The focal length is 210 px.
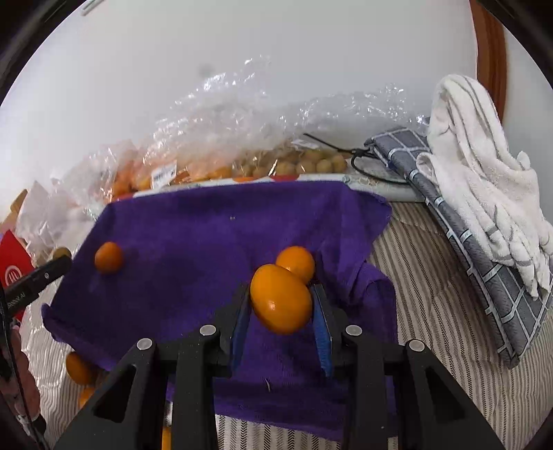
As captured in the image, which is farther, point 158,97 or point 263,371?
point 158,97

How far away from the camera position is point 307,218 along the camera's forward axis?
206 millimetres

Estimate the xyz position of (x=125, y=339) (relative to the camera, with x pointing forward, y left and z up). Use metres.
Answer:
(0.140, 0.142, -0.095)

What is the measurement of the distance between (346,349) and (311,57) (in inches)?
14.14

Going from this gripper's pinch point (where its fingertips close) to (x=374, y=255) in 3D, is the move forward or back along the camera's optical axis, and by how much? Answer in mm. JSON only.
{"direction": "forward", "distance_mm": 60}

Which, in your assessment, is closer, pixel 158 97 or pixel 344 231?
pixel 344 231

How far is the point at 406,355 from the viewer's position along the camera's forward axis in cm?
5.9

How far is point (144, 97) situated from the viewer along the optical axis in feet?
0.904

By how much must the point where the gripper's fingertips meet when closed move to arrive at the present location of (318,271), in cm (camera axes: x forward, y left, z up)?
(3.8, -2.9, 0.8)

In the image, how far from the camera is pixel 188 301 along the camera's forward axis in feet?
0.552

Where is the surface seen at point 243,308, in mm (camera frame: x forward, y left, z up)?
(91, 17, -33)

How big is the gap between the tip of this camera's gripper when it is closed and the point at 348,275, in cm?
4.8

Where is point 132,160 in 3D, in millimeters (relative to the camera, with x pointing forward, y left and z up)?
(308, 276, 140)

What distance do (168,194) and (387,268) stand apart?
0.854ft

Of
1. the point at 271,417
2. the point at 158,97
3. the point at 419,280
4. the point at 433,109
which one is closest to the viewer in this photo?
the point at 271,417

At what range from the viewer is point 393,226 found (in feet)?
0.698

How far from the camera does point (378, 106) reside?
190 millimetres

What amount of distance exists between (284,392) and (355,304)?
7.6cm

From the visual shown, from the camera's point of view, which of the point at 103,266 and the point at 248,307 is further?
the point at 103,266

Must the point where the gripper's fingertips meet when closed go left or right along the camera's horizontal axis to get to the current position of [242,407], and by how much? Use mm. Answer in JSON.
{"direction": "left", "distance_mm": 22}

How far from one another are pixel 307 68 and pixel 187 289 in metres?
0.336

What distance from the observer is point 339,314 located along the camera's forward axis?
88mm

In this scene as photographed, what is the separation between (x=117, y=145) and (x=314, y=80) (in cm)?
38.0

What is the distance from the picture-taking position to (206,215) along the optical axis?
239 millimetres

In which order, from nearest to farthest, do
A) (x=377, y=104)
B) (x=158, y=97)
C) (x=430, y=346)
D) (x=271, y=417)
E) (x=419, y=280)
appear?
(x=271, y=417) < (x=430, y=346) < (x=419, y=280) < (x=377, y=104) < (x=158, y=97)

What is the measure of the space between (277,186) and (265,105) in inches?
5.27

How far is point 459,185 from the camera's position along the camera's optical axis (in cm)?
14.6
